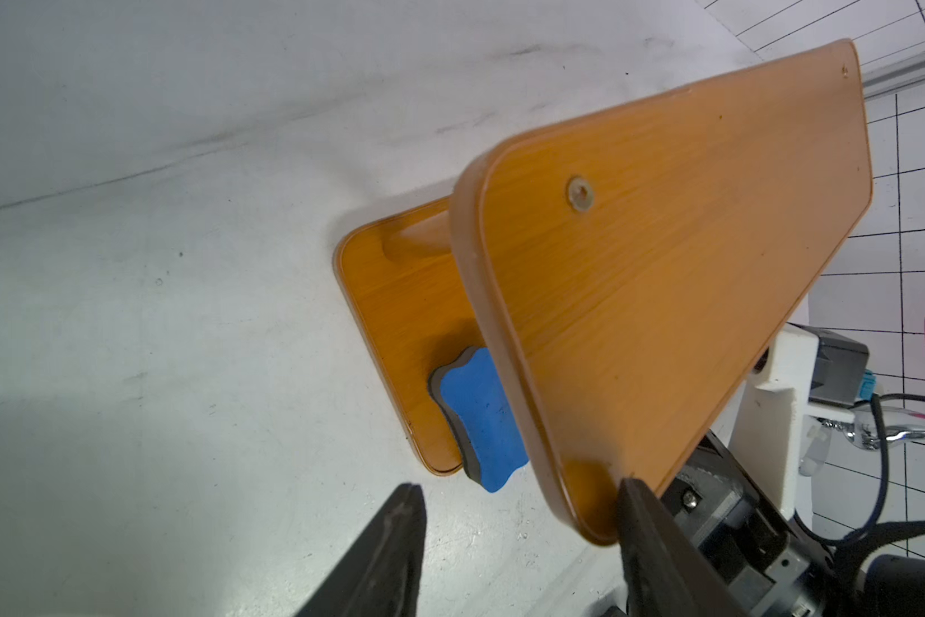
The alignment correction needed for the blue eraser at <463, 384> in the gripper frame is 24 millimetres left and 46 millimetres down.
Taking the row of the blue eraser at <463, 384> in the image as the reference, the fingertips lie below it.
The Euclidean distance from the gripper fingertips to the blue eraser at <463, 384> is 105 millimetres.
